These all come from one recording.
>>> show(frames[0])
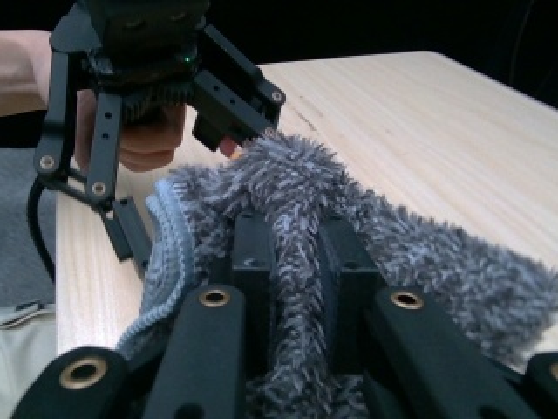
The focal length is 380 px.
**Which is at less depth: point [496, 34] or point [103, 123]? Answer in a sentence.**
Of point [496, 34] and point [103, 123], the shallower in depth is point [103, 123].

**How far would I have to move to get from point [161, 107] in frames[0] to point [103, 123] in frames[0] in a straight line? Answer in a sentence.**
From point [161, 107] in frames[0] to point [103, 123] in frames[0] it is 0.051 metres.

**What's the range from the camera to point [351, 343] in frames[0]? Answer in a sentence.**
The distance from the camera to point [351, 343] in frames[0] is 0.078 metres.

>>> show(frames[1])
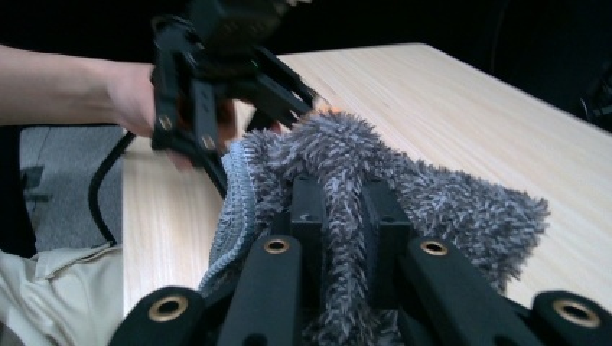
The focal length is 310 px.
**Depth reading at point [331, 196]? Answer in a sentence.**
The distance from the camera to point [331, 196] is 0.086 metres.

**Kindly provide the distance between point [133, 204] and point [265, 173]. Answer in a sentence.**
The real-world distance between point [133, 204] and point [265, 173] is approximately 0.237 metres.

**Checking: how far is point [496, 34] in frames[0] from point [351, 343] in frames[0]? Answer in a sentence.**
A string stretched from point [496, 34] in frames[0] to point [351, 343] in frames[0] would measure 1.738 metres.

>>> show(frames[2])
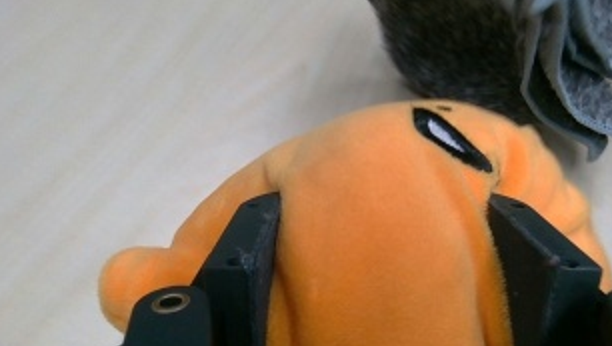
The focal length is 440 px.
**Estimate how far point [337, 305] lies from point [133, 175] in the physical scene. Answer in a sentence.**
As the crow flies, point [133, 175] to point [337, 305] is 0.180 metres.

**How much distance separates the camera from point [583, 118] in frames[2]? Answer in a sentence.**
The range from the camera to point [583, 118] in frames[2] is 0.184 metres.

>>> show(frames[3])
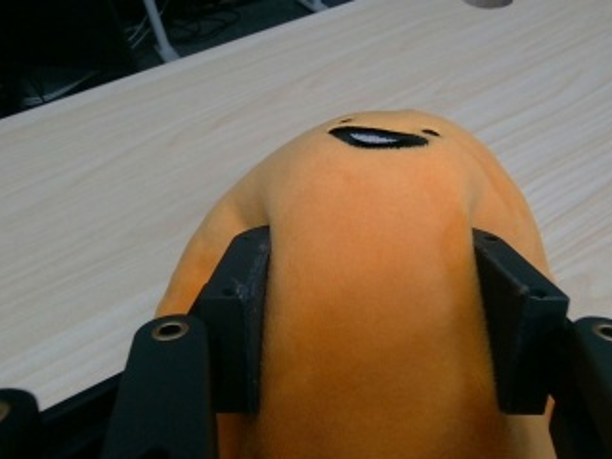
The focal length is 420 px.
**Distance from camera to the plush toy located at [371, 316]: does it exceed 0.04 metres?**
Yes

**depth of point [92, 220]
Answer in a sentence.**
Point [92, 220] has a depth from the camera of 0.256 metres.

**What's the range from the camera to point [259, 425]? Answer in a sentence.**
Along the camera's viewing axis, point [259, 425] is 0.081 metres out.

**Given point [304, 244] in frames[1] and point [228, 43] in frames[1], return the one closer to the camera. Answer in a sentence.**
Of the two, point [304, 244] in frames[1] and point [228, 43] in frames[1], the one nearest the camera is point [304, 244] in frames[1].

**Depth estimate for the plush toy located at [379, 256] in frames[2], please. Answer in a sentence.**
The plush toy located at [379, 256] in frames[2] sits 0.089 metres from the camera.

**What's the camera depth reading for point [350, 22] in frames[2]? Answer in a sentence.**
Looking through the camera, point [350, 22] in frames[2] is about 0.319 metres away.

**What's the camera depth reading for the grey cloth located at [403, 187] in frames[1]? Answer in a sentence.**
The image puts the grey cloth located at [403, 187] in frames[1] at a depth of 0.096 metres.

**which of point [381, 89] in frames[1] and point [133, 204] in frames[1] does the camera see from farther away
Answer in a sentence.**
Between point [381, 89] in frames[1] and point [133, 204] in frames[1], the object deeper in the scene is point [381, 89] in frames[1].

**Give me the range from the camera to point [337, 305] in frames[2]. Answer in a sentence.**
Looking through the camera, point [337, 305] in frames[2] is about 0.086 metres away.

